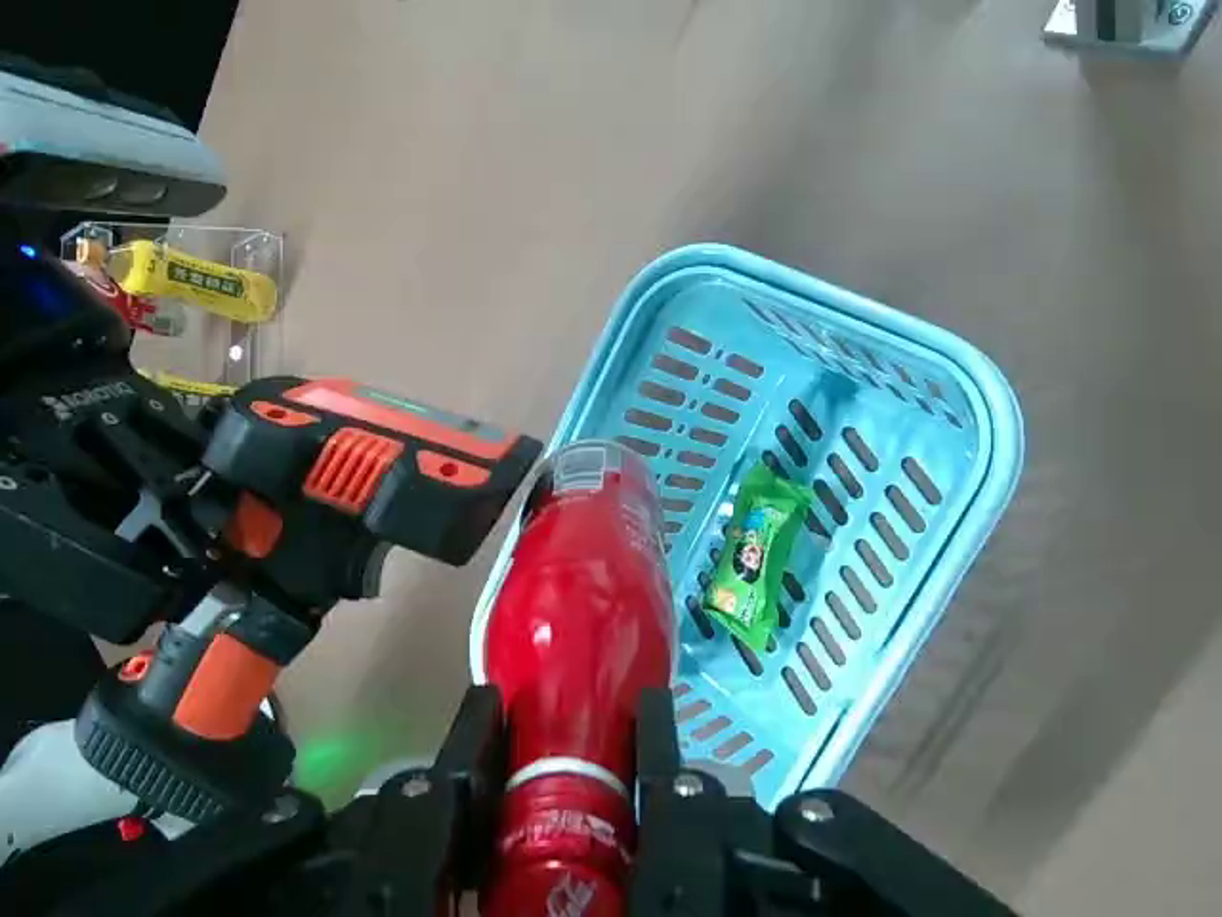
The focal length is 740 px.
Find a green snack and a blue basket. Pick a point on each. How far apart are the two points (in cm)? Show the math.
Green snack: pixel (745, 591), depth ~ 52.8 cm
Blue basket: pixel (732, 362), depth ~ 51.1 cm
Gap across the image ~ 16.2 cm
Depth gap = 52.8 - 51.1 = 1.7 cm
Distance = sqrt(gap across the image**2 + depth gap**2) = sqrt(16.2**2 + 1.7**2) = 16.3 cm
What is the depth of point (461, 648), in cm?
73.8
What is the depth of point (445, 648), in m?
0.750
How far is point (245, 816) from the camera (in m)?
0.101
